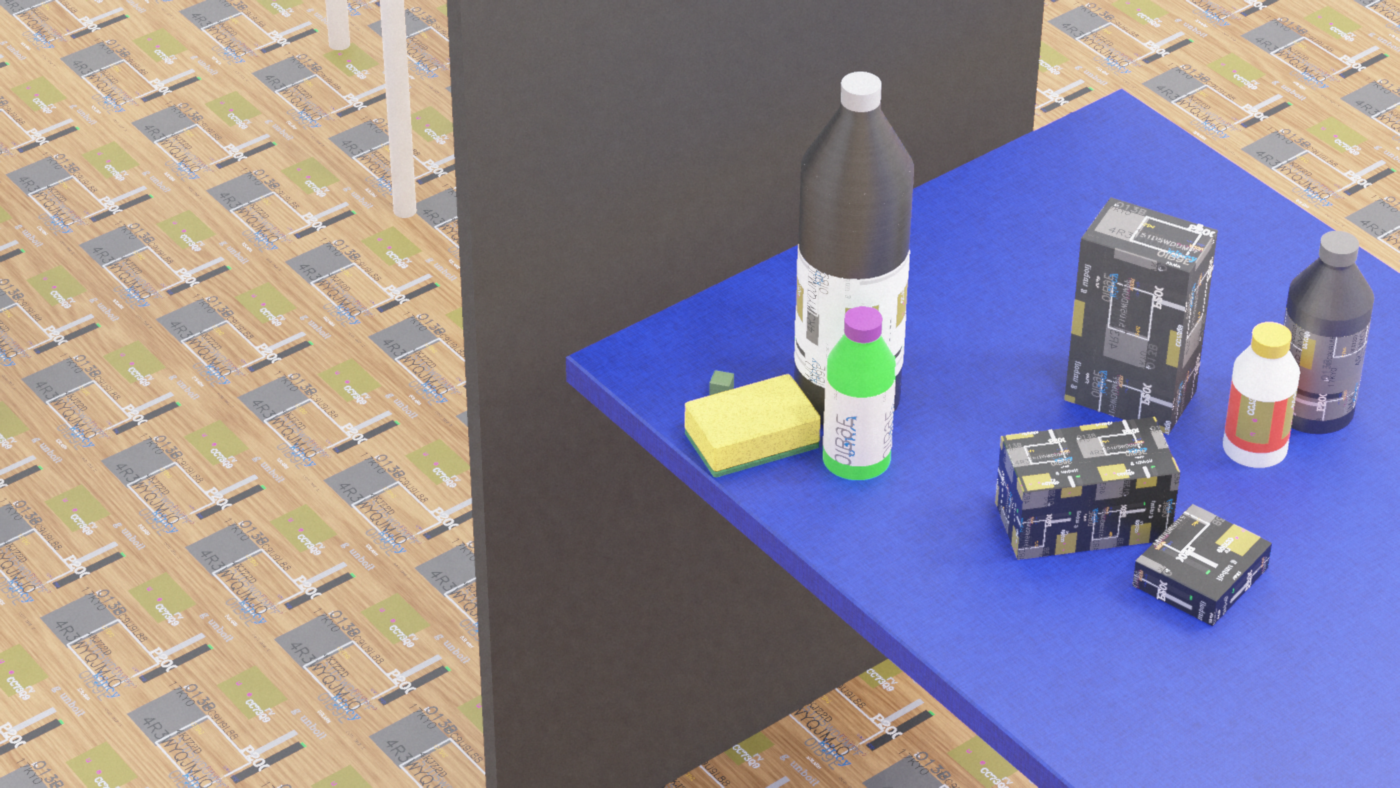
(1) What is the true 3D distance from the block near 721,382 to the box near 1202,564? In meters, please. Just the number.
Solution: 0.43
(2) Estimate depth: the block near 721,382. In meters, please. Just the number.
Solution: 2.75
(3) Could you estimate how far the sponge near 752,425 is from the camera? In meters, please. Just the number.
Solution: 2.69
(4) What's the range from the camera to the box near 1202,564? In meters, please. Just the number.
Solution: 2.58
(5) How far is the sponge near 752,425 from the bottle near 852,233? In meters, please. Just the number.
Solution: 0.19
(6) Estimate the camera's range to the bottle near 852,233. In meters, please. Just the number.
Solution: 2.61
